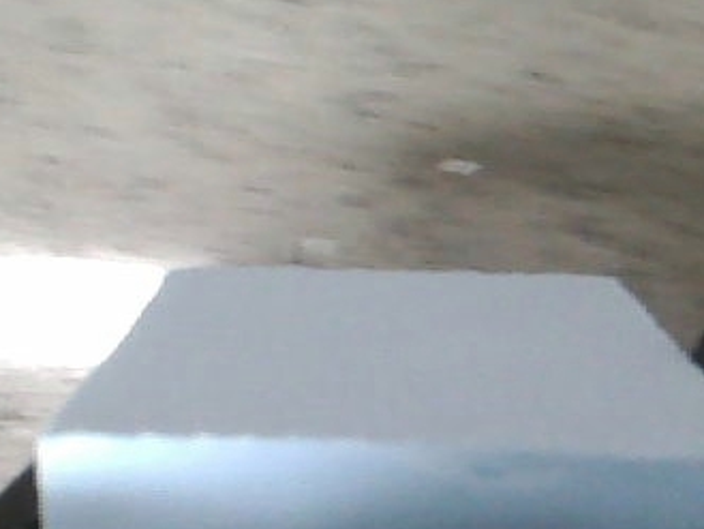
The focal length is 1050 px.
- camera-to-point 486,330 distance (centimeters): 10.9
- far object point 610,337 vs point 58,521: point 610,337
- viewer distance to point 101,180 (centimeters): 19.7
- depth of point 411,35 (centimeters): 19.3
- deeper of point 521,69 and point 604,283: point 521,69
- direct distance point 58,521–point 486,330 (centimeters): 4.6
